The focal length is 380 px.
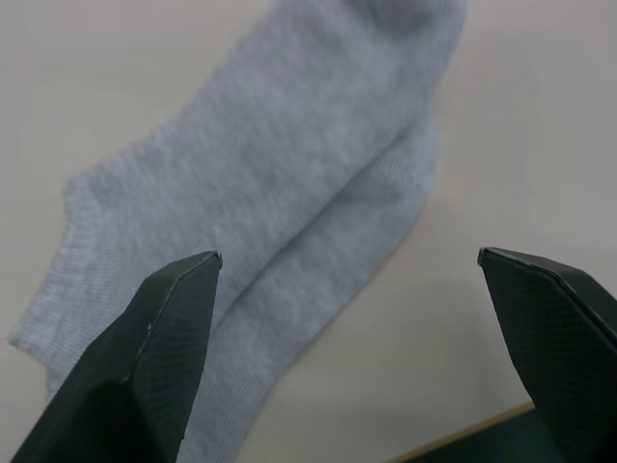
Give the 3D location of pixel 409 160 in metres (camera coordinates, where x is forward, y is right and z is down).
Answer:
(0.119, 0.032, -0.022)

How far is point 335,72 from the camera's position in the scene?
0.426ft

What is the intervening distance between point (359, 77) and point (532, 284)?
3.31 inches

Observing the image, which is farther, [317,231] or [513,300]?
[317,231]

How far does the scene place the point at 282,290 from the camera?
0.396 feet

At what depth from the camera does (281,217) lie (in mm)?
121

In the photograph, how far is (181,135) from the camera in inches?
5.65

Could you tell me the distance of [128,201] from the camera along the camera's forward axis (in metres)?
0.14

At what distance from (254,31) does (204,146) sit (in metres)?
0.05

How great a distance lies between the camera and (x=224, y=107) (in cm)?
14.0

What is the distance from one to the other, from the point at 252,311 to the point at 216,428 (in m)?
0.04

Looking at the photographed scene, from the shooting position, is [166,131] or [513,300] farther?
[166,131]

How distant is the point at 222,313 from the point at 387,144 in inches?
2.95

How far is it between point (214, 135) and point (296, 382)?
0.09 meters

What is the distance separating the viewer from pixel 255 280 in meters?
0.12

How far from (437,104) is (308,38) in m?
0.05

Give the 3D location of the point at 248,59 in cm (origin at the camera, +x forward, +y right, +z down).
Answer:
(14.3, -2.2, -6.4)

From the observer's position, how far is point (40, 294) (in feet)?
0.46

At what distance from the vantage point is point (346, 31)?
0.13 metres

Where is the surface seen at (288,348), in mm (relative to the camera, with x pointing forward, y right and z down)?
(116, -6, 36)
